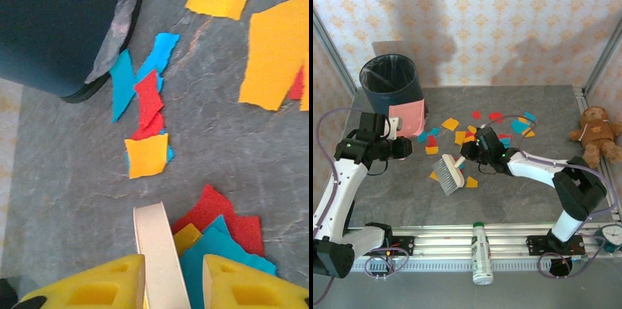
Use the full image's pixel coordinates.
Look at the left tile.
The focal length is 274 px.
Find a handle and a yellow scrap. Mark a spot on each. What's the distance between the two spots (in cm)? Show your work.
Handle: pixel (158, 255), depth ≈ 16.0 cm
Yellow scrap: pixel (147, 155), depth ≈ 25.7 cm
Difference in the image plane ≈ 6.5 cm
Depth difference = 25.7 − 16.0 = 9.7 cm
Total distance = √(difference in the image plane² + depth difference²) = √(6.5² + 9.7²) = 11.7 cm
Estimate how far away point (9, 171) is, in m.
0.556
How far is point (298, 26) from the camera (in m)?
0.173
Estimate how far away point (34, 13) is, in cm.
24.5
